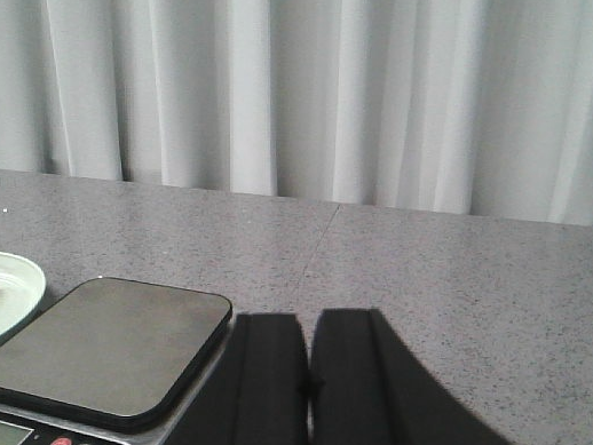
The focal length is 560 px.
Operator: how far is the point at x=112, y=442 from the point at x=203, y=340 in real life
Robot: My estimate is 3.6 in.
Operator: Report the depth value at the point at x=112, y=442.
Robot: I'd estimate 13.1 in.
Operator: Check which of the point at x=203, y=340 and the point at x=330, y=53 is farther from the camera.
Robot: I think the point at x=330, y=53.
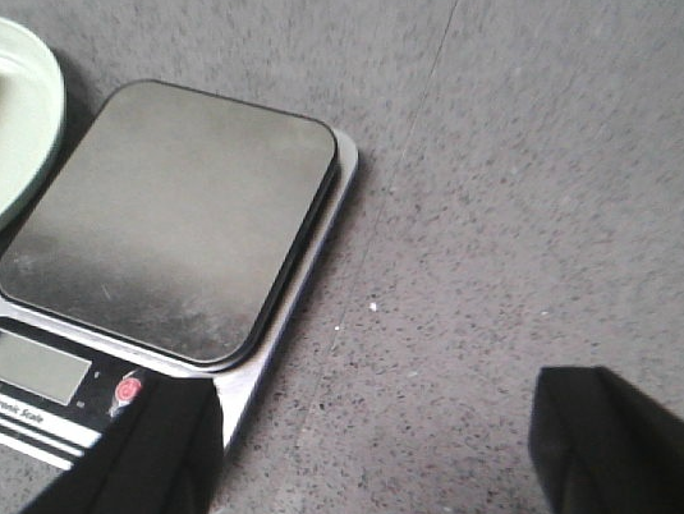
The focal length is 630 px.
Operator: how far is the point at x=674, y=97 from the point at x=164, y=371 in real life
Robot: My estimate is 12.9 in.
Operator: Report the depth value at the point at x=597, y=173.
Robot: I'd estimate 14.0 in.
Operator: Check which of the point at x=164, y=371 and the point at x=555, y=163 is farther from the camera.
Robot: I think the point at x=555, y=163.
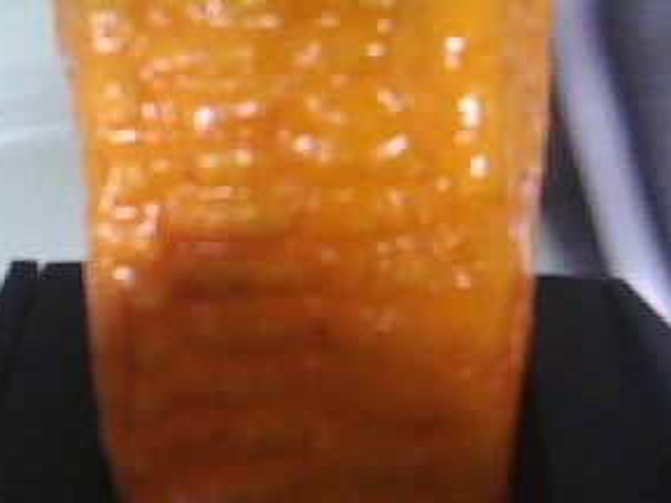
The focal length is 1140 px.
Operator: how far is the point at x=348, y=15 from the point at x=518, y=371 in real life
Robot: My estimate is 1.4 in.
Operator: Report the depth value at the point at x=250, y=292.
Robot: I'd estimate 3.5 in.
